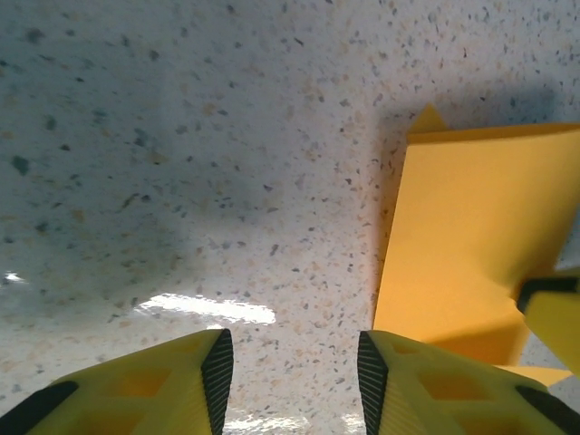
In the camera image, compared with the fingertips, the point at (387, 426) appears lower.
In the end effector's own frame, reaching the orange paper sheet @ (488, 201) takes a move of 8 cm to the right, 2 cm up and 6 cm forward.
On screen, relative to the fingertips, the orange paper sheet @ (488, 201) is higher.
